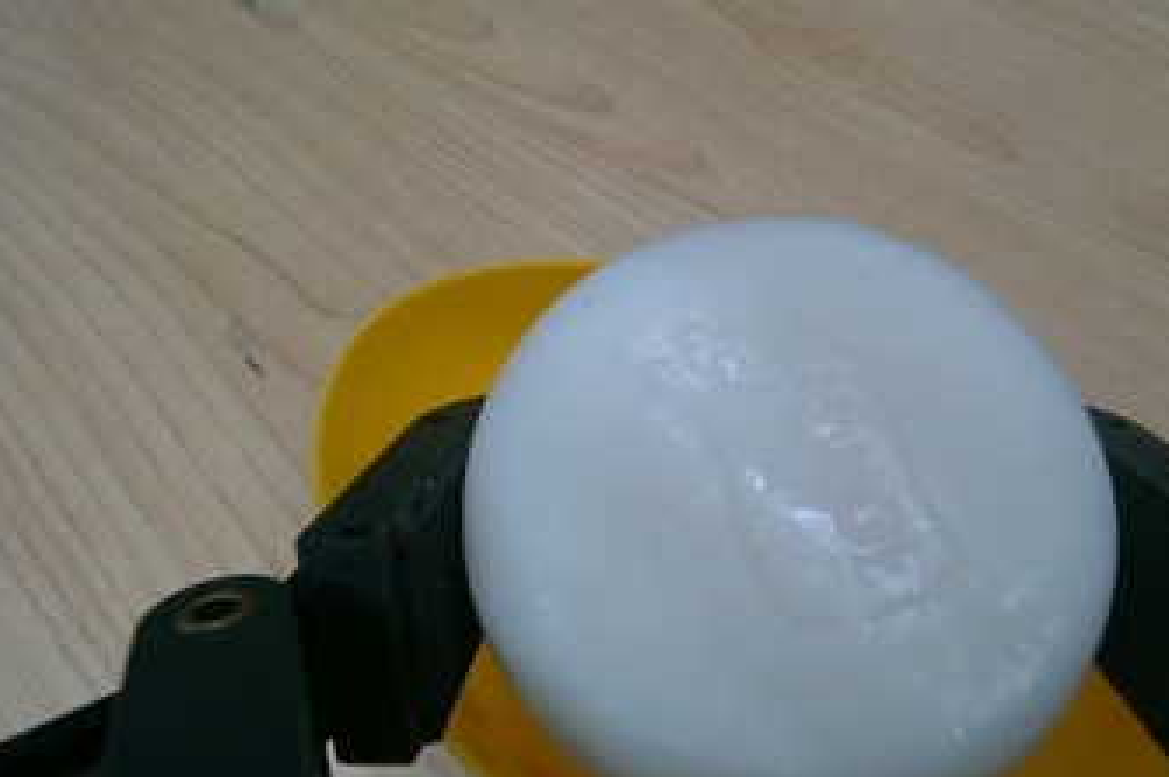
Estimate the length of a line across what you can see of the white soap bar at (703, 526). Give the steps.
True span ≈ 5.6 cm
Edge pixels: (467, 526), (1114, 526)
Span in the image = 1114 - 467 = 647 px
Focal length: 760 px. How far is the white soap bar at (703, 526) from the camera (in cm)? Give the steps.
Depth = focal length · true span / span in the image = 760 · 5.6 / 647 = 6.6 cm
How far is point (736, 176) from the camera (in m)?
0.202
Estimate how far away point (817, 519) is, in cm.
6.0
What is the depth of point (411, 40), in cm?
22.9
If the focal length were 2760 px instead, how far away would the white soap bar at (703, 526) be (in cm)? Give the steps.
Depth = focal length · true span / span in the image = 2760 · 5.6 / 647 = 23.9 cm
